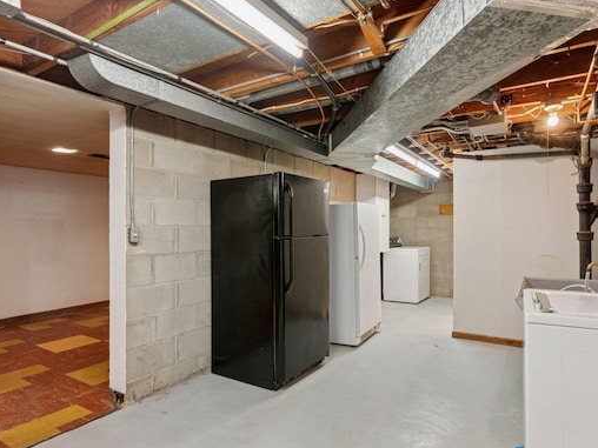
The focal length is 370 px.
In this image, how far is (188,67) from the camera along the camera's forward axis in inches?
94.5

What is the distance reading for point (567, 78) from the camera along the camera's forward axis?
246 centimetres

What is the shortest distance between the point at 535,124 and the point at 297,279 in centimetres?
275

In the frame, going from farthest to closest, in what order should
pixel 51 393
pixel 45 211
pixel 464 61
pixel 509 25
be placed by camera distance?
1. pixel 45 211
2. pixel 51 393
3. pixel 464 61
4. pixel 509 25

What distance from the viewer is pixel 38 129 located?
11.1 feet

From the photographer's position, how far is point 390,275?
21.6 feet

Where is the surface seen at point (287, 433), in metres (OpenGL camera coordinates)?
(-0.07, -1.34, -2.34)

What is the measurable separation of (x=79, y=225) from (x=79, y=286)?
3.18 feet

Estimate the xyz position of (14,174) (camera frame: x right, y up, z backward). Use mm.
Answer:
(-3900, 675, -5254)

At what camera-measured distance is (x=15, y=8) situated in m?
1.65

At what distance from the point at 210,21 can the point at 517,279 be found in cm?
409

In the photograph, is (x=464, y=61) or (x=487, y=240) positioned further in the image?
(x=487, y=240)

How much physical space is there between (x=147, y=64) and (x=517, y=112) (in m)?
3.13

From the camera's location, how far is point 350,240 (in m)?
4.09

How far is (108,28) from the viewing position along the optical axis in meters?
1.96

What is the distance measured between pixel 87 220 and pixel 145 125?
395 centimetres

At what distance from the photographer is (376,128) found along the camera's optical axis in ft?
9.56

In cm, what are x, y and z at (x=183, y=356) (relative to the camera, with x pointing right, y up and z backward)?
(-97, -112, -312)

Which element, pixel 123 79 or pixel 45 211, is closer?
pixel 123 79

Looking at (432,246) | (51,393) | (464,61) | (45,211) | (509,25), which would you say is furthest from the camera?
(432,246)

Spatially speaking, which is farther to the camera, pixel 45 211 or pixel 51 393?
pixel 45 211

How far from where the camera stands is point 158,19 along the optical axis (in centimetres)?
188

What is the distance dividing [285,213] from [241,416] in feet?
5.02
